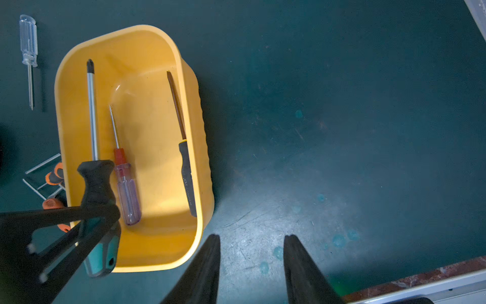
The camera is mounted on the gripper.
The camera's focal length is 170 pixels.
Q: How far does the camera sit from the red-collared screwdriver @ column 127, row 187? Use inches. Tell me briefly.
A: 9.8 in, roughly.
Q: How much space is there between your fingertips and the black screwdriver @ column 186, row 177? Use inches. Tell me briefly.
A: I'd put it at 6.0 in.
Q: The red-collared screwdriver @ column 127, row 187 sideways from the fingers: how far? Use inches. Tell me briefly.
A: 7.0 in left.
